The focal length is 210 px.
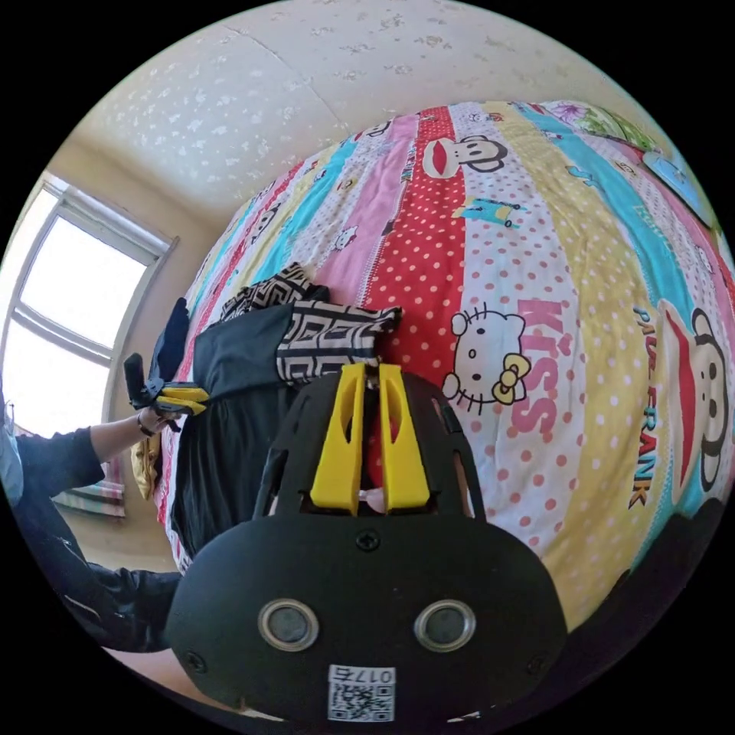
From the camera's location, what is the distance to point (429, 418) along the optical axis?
0.085 m

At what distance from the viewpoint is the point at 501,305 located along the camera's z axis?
149 mm

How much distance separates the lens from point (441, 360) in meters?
0.164

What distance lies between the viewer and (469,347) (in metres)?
0.155

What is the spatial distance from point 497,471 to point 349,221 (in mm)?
395

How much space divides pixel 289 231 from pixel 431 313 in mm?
422

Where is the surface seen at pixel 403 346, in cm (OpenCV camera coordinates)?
(3.2, -2.5, 18.3)

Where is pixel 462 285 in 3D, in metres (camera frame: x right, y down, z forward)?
(0.086, -0.081, 0.172)

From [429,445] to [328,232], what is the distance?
1.269 ft

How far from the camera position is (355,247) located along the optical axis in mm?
268

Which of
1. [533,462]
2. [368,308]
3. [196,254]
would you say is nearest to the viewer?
[533,462]

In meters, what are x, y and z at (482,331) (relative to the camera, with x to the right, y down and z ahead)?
(0.092, -0.035, 0.152)

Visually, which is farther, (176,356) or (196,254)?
(196,254)

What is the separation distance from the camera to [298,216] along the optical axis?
1.355 ft

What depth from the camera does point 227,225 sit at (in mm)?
1091

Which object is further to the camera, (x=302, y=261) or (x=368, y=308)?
(x=302, y=261)

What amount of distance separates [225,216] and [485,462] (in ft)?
5.837

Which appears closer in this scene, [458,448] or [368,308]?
[458,448]

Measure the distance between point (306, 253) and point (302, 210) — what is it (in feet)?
0.698

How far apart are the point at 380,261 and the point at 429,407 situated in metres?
0.205

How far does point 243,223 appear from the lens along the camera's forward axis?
0.700 metres

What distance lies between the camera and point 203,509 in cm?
27.9

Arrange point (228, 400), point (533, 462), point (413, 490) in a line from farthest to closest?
1. point (228, 400)
2. point (533, 462)
3. point (413, 490)
